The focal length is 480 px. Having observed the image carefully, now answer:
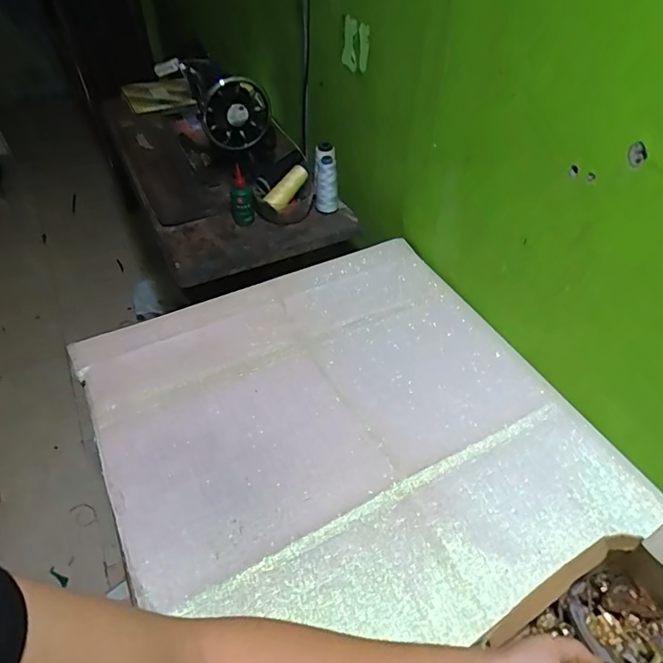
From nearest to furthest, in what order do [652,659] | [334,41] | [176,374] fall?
[652,659]
[176,374]
[334,41]

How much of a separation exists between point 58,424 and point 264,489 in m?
1.268

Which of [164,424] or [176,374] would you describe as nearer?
[164,424]

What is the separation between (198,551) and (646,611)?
0.468 m

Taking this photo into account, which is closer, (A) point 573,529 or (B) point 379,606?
(B) point 379,606

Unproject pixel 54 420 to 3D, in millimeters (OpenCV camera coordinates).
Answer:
(-911, 293, 1585)

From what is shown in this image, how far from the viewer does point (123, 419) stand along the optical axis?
0.675 meters

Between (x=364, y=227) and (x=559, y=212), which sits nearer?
(x=559, y=212)

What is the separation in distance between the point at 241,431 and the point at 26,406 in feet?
4.342

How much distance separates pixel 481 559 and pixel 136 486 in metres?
0.423

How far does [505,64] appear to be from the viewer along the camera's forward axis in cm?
60.8

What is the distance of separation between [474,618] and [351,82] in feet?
3.152

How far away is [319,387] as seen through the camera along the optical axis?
0.722 m

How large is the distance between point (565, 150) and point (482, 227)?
186 millimetres

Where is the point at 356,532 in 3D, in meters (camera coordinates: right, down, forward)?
(0.030, 0.234, 0.563)

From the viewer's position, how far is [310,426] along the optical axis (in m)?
0.675

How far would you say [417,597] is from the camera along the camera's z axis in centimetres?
51.7

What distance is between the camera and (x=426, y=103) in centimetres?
79.9

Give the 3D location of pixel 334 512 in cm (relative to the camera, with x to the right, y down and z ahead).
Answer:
(0.4, 22.0, 58.4)

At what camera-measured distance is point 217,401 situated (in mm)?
687

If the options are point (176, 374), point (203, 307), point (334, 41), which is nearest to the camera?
point (176, 374)

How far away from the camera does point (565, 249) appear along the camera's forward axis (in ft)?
2.018

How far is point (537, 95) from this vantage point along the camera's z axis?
0.587 meters
